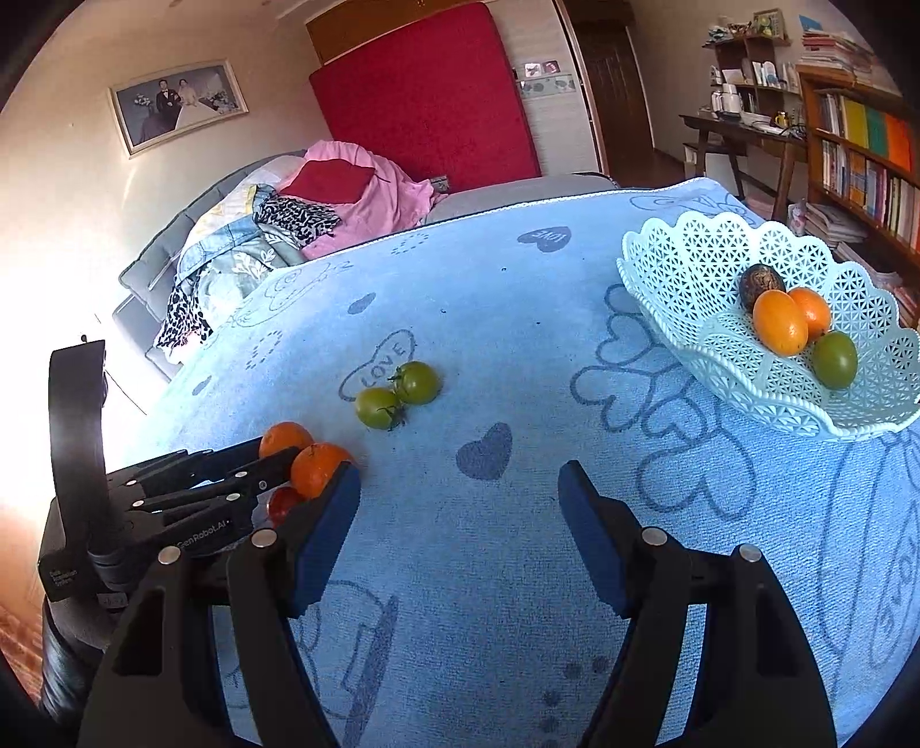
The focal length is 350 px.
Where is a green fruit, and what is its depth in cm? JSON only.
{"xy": [417, 385], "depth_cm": 21.6}
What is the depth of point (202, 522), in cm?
11.2
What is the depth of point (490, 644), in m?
0.115
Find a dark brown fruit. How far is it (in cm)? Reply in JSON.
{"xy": [748, 286], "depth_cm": 17.7}
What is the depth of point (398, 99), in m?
2.333
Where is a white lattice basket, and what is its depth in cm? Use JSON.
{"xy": [682, 274], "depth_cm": 20.6}
